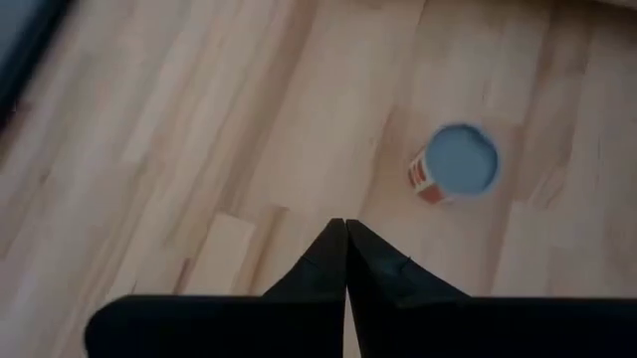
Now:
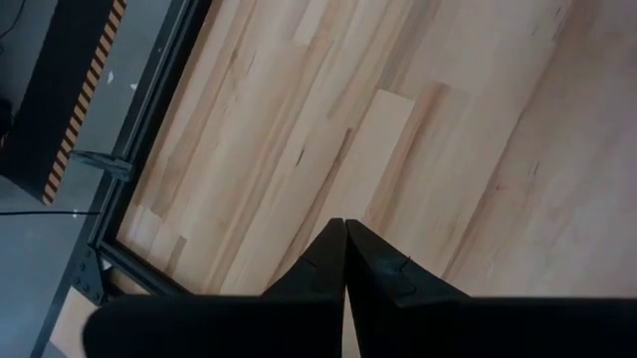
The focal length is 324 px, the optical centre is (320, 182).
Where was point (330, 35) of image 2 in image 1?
[164, 153]
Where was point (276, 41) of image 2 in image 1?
[100, 158]
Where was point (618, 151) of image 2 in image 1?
[433, 265]
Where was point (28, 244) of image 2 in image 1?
out of view
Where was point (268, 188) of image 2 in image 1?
hidden
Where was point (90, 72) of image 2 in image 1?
out of view
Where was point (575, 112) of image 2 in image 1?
[397, 231]
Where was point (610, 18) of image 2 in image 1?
[411, 148]
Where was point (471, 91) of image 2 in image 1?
[308, 213]
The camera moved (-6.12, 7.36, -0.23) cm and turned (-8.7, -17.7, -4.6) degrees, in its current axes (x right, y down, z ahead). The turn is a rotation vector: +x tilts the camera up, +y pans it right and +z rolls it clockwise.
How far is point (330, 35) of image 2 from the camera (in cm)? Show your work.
Same point in image 1: (164, 153)
Lens distortion: small
Corrected for the turn = (164, 153) rotated by (8.7, 17.7, 4.6) degrees = (276, 99)
Parallax in y = 99 - 35 = 64 px
Pixels from centre = 99 - 182 = -83 px
Depth = (focal length · move down - pixels from centre · move ahead) / parallax = (324 · 7.36 - (-83) · (-0.23)) / 64 = (2384.64 - 19.09) / 64 = 2365.55 / 64 = 37.0 cm
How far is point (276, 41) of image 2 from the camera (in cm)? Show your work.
Same point in image 1: (100, 158)
Lens distortion: small
Corrected for the turn = (100, 158) rotated by (8.7, 17.7, 4.6) degrees = (225, 102)
Parallax in y = 102 - 41 = 61 px
Pixels from centre = 102 - 182 = -80 px
Depth = (focal length · move down - pixels from centre · move ahead) / parallax = (324 · 7.36 - (-80) · (-0.23)) / 61 = (2384.64 - 18.4) / 61 = 2366.24 / 61 = 38.8 cm
